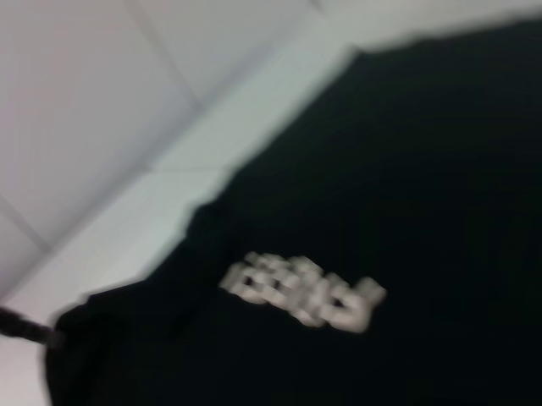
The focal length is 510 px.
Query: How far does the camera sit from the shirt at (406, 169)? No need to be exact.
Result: It's 55 centimetres away.
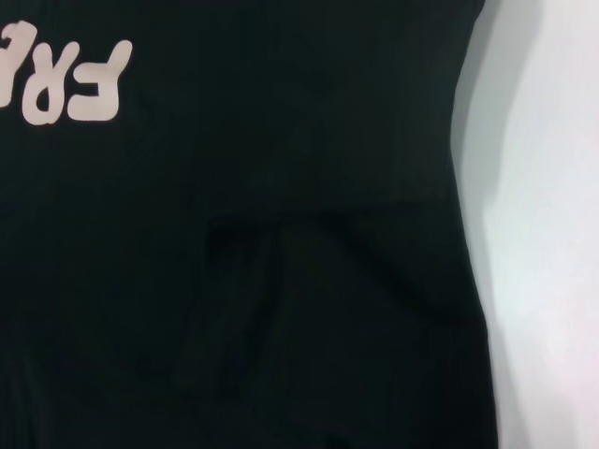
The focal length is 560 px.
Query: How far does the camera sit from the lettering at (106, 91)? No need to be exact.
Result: It's 30 centimetres away.
